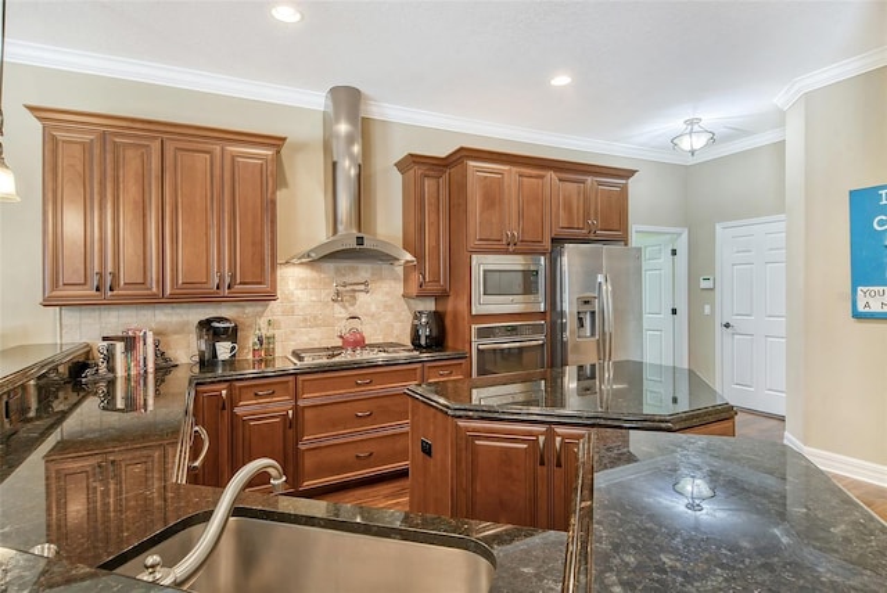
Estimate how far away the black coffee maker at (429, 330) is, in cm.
397.5
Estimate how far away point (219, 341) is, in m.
3.348
